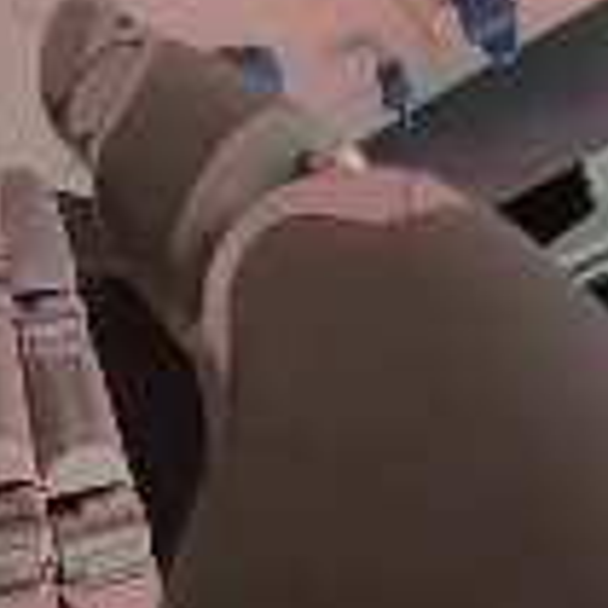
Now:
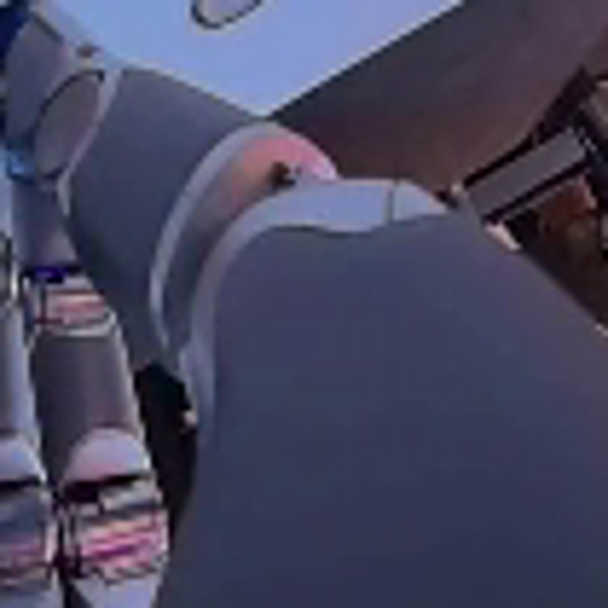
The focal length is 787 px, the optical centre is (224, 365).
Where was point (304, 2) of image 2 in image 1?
out of view
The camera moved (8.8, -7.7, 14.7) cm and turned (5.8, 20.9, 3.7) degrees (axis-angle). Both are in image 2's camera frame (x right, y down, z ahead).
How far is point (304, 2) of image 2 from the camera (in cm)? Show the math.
Match in image 1: out of view, so can't triangulate
Depth by eye ≈ 18.9 cm
